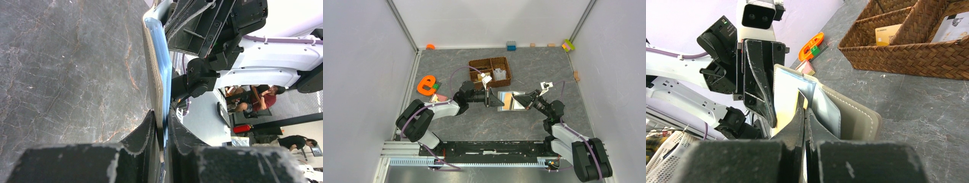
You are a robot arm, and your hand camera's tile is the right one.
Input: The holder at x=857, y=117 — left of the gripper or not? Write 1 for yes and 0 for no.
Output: 0
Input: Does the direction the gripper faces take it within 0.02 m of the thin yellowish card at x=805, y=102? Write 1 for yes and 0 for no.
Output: 1
